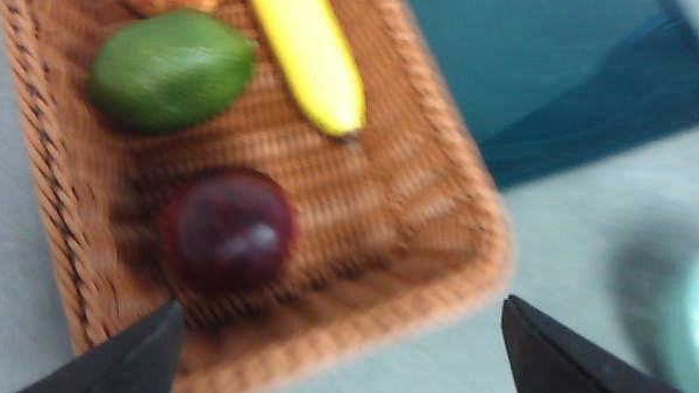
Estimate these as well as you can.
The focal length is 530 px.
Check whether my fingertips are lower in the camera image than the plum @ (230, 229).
Yep
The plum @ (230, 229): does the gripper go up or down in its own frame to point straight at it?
Down
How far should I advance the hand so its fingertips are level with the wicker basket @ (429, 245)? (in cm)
14.6 cm
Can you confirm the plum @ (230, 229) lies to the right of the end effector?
Nope
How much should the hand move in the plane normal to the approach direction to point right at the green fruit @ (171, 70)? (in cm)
8.3 cm left and 3.5 cm up
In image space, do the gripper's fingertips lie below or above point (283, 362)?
Above
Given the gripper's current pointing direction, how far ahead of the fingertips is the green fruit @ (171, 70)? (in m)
0.149 m
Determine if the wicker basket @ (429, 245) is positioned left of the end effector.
Nope
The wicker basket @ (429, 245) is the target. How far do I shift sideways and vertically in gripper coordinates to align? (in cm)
4.4 cm right and 5.7 cm down
